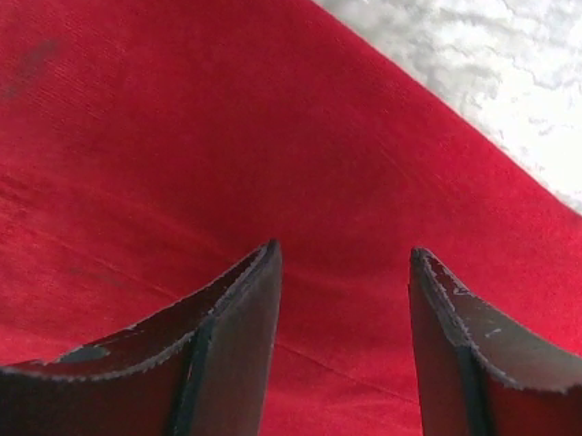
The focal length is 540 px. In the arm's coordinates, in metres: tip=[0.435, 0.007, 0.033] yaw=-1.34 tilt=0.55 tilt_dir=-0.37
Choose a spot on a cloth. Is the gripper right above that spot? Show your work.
Cloth: at (149, 111)
Spot straight below the gripper: (331, 235)
Offset right in the image ≈ -0.045 m
Offset up in the image ≈ 0.042 m
Image right, in the arm's axes = (cos(yaw), sin(yaw)) = (cos(-1.34), sin(-1.34)) = (0.229, -0.973)
Image up, in the arm's axes = (-sin(yaw), cos(yaw)) = (0.973, 0.229)
Move = offset right × image right + offset up × image up = -0.045 × (0.229, -0.973) + 0.042 × (0.973, 0.229) = (0.031, 0.053) m
Goal = tip + move = (0.435, 0.007) + (0.031, 0.053) = (0.466, 0.060) m
Length of the move = √(0.031² + 0.053²) = 0.061 m
Lined up (within 0.02 m)? 0.061 ≥ 0.02, so no
